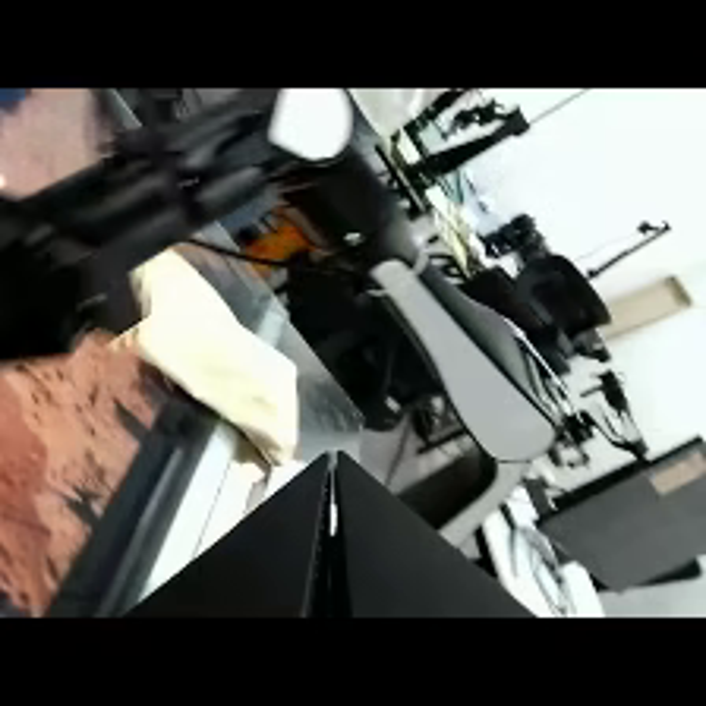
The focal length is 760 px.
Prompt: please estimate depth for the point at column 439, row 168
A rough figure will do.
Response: 96 in

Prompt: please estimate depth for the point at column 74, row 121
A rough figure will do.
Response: 35 in

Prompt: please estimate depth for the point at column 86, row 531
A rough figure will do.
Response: 26 in

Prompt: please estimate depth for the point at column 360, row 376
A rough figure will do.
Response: 81 in

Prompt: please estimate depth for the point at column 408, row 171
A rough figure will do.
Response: 96 in

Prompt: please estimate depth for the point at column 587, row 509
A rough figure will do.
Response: 64 in

